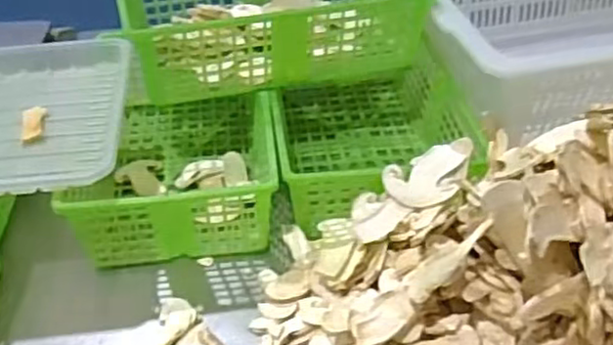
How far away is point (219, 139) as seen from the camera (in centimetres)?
87.1

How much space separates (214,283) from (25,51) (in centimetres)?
38.7

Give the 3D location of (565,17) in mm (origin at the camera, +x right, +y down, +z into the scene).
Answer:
(413, -248, 1076)

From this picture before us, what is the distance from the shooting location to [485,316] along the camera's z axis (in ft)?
1.921

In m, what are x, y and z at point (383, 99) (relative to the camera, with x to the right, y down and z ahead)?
(0.108, -0.103, 0.949)

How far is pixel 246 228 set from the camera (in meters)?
0.709

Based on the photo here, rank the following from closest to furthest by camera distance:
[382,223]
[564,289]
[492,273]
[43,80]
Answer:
[564,289] → [492,273] → [382,223] → [43,80]

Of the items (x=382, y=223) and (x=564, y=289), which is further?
(x=382, y=223)

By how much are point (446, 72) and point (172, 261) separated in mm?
388

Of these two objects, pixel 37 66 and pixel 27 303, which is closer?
pixel 27 303

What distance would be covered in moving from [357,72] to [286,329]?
13.00 inches

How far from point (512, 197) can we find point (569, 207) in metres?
0.043

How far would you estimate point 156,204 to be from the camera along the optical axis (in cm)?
66.0

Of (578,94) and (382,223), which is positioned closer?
(382,223)

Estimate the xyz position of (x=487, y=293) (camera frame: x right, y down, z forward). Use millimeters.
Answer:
(155, 104, 585)

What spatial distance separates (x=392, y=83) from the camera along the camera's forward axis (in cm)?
98.0

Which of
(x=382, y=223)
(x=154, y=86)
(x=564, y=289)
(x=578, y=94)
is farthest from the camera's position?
(x=578, y=94)

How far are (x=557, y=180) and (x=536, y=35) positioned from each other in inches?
24.20

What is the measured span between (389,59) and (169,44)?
265 millimetres

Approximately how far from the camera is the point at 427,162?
0.660m

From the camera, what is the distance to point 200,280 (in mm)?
695

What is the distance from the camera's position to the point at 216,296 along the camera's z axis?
67.9cm

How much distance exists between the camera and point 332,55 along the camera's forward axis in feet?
2.575
